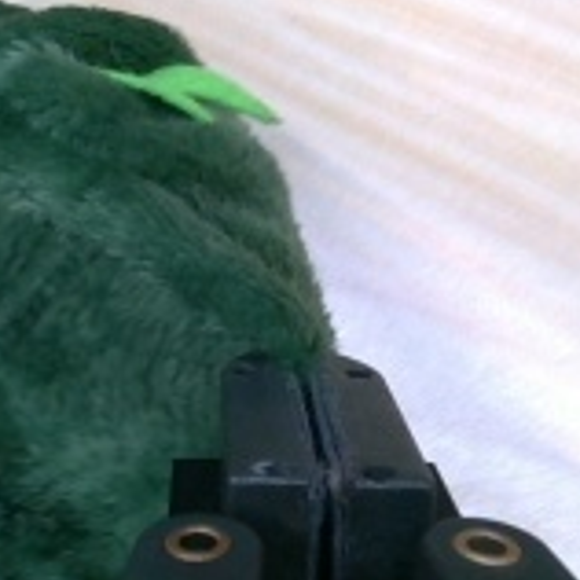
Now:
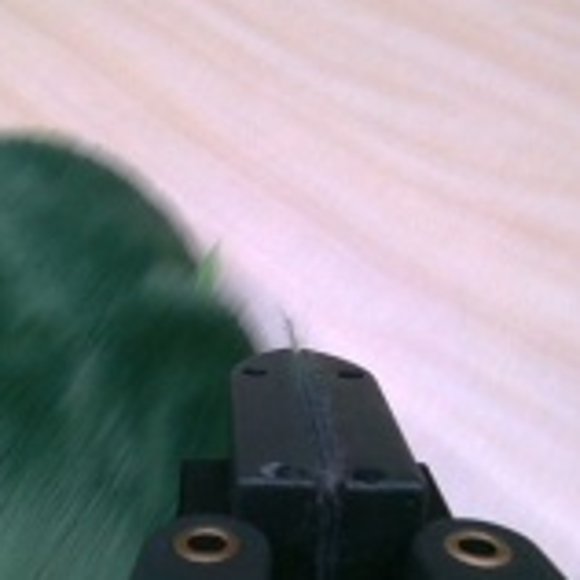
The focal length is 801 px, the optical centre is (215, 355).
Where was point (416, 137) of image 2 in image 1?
hidden
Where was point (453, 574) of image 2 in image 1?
on the gripper
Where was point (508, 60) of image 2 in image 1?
[281, 94]
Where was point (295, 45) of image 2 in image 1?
hidden
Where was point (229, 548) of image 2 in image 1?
on the gripper
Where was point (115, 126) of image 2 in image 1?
out of view
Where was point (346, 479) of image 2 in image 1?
on the gripper
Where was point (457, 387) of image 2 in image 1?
out of view
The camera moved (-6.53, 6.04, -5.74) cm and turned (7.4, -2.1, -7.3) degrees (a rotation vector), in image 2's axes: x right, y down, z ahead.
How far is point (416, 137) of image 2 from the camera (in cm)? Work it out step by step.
Same point in image 1: hidden, so can't triangulate
Estimated depth: about 24.4 cm
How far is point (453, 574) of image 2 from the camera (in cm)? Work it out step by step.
Same point in image 1: it moves with the camera, so can't triangulate
Estimated depth: about 6.7 cm
